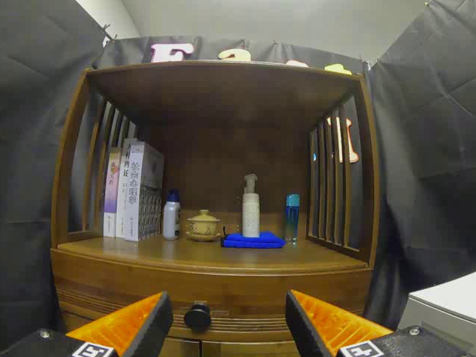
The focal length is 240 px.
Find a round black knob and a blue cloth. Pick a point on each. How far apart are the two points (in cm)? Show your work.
Round black knob: at (196, 317), depth ~ 28.8 cm
Blue cloth: at (266, 240), depth ~ 51.9 cm
Gap across the image ~ 14.5 cm
Depth gap = 51.9 - 28.8 = 23.1 cm
Distance = sqrt(gap across the image**2 + depth gap**2) = sqrt(14.5**2 + 23.1**2) = 27.3 cm
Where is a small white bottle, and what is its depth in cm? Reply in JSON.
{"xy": [249, 199], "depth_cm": 61.2}
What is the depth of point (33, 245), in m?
0.72
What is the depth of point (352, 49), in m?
1.69
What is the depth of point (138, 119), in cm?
63.8
